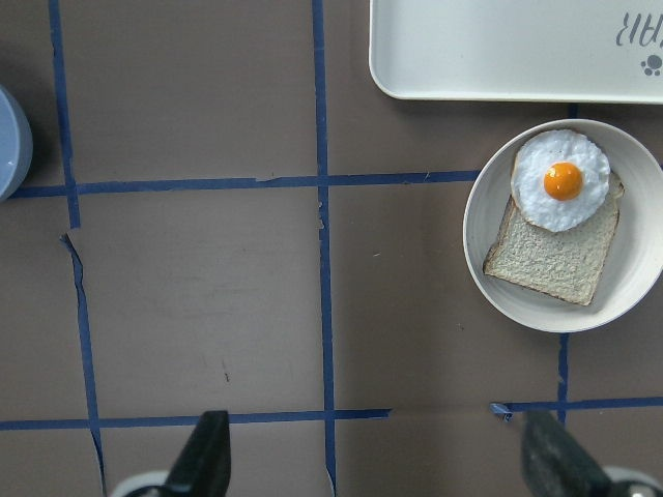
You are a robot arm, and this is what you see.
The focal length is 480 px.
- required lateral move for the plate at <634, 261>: right
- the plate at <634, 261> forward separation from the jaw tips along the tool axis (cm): 31
